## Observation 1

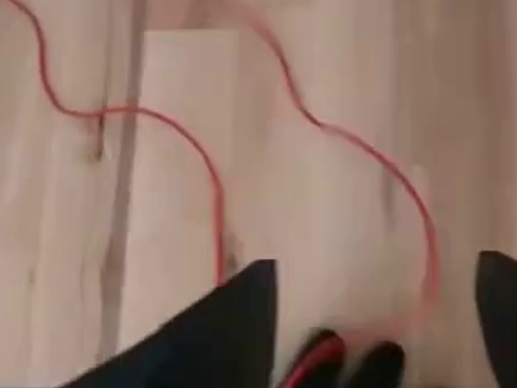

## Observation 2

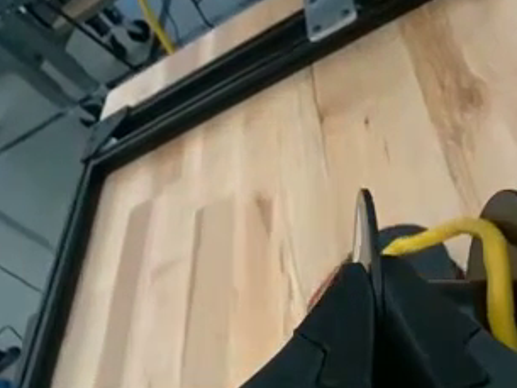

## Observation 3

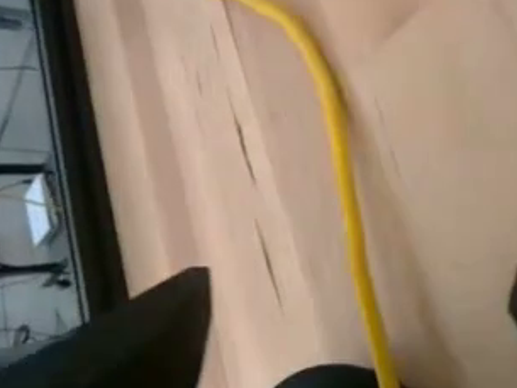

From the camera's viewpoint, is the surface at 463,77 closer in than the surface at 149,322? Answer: No
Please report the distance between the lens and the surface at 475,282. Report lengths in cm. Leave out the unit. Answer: 11.6
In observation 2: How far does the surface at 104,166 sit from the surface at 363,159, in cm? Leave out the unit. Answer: 33.1
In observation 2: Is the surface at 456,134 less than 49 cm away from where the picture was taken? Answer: Yes
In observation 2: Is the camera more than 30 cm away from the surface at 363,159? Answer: Yes
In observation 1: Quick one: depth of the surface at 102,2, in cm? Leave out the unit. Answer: 28.3
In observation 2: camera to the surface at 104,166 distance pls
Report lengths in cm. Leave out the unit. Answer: 62.9
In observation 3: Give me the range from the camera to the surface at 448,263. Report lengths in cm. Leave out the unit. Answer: 12.2
